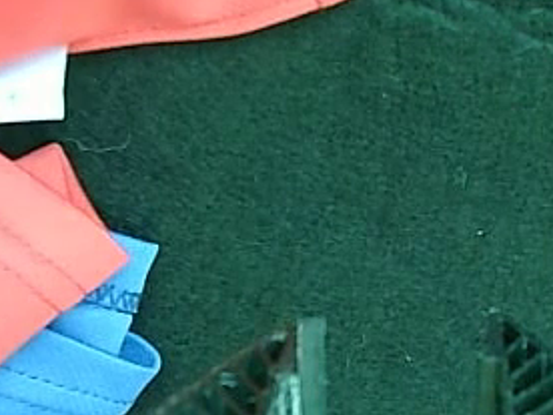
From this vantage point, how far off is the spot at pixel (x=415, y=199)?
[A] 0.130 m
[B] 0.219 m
[B] 0.219 m
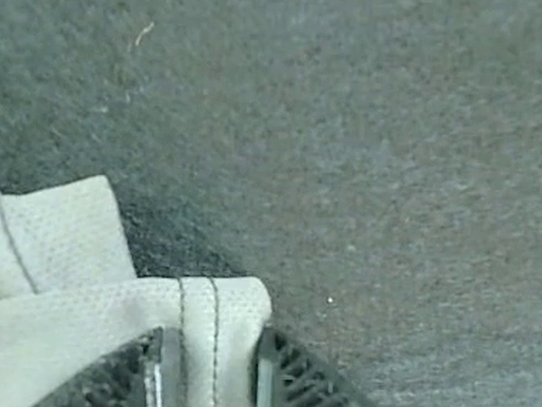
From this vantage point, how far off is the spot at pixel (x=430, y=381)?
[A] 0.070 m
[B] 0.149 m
[B] 0.149 m
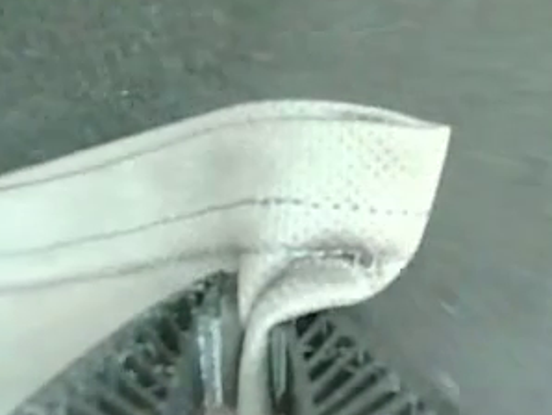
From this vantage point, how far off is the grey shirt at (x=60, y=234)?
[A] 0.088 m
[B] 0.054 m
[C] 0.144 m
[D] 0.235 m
[C] 0.144 m
